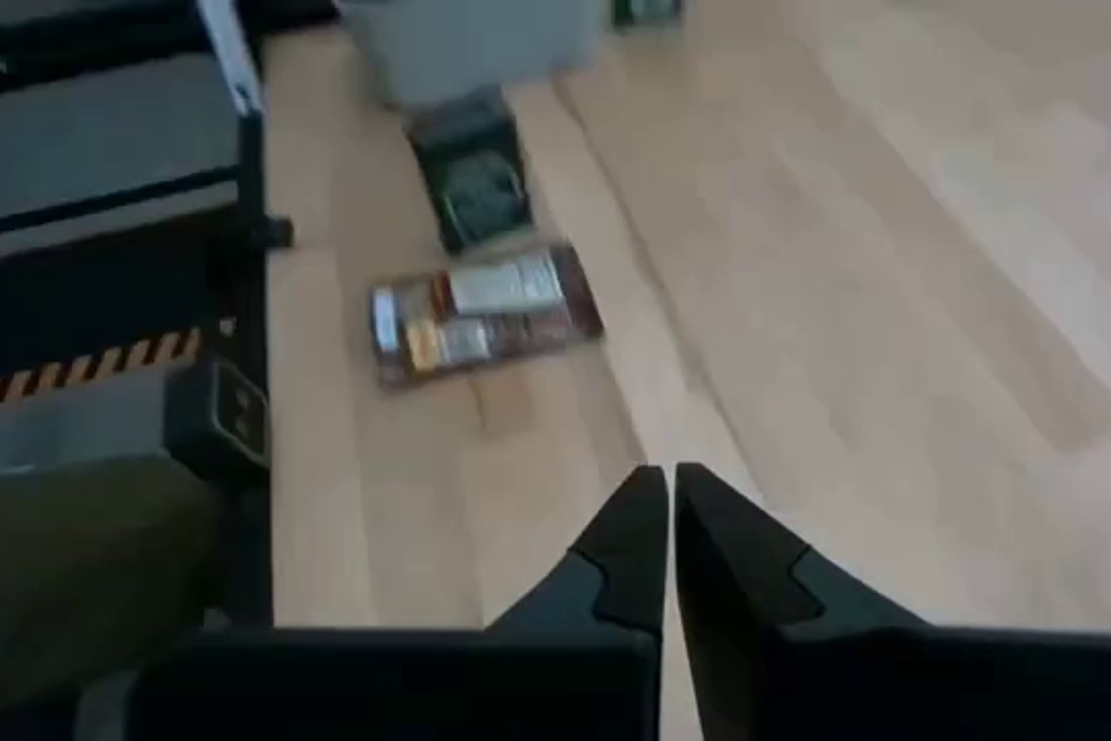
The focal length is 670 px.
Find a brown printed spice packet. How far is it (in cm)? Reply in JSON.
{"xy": [486, 311], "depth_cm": 37.7}
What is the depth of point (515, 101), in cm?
50.5
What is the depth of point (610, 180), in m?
0.448
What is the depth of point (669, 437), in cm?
33.8
